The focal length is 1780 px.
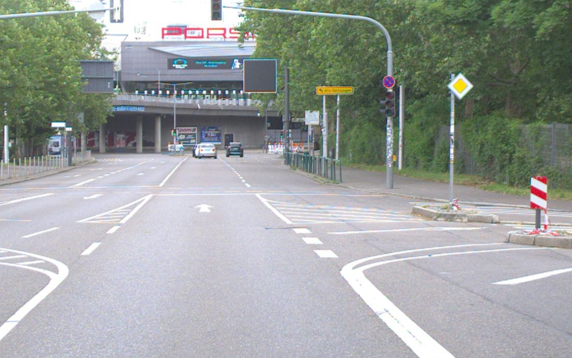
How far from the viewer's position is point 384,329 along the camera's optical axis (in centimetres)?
1464

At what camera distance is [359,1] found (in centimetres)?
6709

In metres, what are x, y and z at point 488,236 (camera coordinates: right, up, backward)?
(3.29, -0.93, -29.10)

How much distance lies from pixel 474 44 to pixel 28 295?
4418 centimetres

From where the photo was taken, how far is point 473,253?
24968 millimetres

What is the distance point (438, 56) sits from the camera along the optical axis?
64025 millimetres

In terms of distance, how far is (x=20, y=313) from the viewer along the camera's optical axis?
15667mm

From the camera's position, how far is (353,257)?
76.9ft

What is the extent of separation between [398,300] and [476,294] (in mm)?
1254

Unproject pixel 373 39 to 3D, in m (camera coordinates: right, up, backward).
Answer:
(3.68, 5.80, -75.08)

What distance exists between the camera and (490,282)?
1977 cm

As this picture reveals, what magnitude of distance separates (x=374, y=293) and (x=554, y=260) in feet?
21.7

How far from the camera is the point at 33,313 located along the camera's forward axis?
51.3ft

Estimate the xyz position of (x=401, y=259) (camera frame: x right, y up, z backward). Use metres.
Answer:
(1.50, -1.04, -23.29)

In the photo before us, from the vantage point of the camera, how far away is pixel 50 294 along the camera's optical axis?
686 inches
